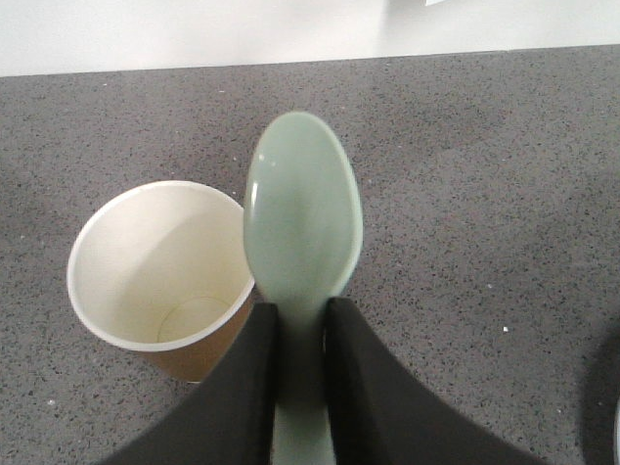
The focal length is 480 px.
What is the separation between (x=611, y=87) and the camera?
48.5 cm

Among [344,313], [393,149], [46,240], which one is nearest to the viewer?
[344,313]

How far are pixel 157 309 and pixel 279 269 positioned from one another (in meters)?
0.20

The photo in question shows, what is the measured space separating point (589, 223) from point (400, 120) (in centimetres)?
18.0

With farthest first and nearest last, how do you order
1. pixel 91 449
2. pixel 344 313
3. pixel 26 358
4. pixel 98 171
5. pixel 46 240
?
pixel 98 171
pixel 46 240
pixel 26 358
pixel 91 449
pixel 344 313

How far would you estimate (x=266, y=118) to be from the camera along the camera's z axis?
444 millimetres

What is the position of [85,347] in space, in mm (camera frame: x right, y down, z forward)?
(-154, 78, 332)

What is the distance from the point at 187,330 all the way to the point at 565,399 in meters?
0.26

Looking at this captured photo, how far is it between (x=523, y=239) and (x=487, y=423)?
14.9 centimetres

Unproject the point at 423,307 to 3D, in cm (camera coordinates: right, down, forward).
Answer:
(8.4, 5.5, 36.0)

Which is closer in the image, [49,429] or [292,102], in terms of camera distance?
[49,429]

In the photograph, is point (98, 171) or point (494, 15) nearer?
point (98, 171)

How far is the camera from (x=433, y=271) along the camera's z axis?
0.38 m

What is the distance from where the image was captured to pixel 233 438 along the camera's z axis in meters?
0.07

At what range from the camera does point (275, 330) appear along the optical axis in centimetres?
10.2

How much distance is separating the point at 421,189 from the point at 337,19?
0.595ft

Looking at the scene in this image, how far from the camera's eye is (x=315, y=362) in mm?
117

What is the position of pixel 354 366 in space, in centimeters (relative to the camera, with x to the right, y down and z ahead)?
(0.8, 2.4, 8.7)

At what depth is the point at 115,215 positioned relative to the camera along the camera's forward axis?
24.1 cm

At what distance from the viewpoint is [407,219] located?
39.7 centimetres

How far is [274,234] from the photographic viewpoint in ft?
0.42

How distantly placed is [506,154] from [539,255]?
101 millimetres
